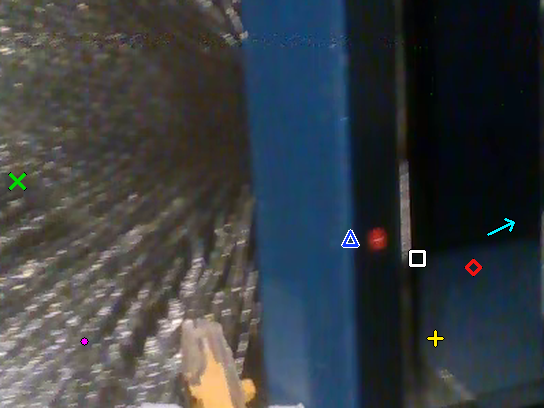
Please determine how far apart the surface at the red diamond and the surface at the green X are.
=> 24.6 cm
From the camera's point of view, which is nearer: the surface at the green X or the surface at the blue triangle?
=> The surface at the green X
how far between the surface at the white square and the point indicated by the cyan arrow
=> 6.5 cm
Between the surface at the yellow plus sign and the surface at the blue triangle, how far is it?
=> 7.3 cm
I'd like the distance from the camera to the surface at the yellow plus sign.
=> 44.3 cm
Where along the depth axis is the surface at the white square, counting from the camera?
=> 42.1 cm
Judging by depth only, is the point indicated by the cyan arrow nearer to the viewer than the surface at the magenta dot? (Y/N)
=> N
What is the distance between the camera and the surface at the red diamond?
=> 44.7 cm
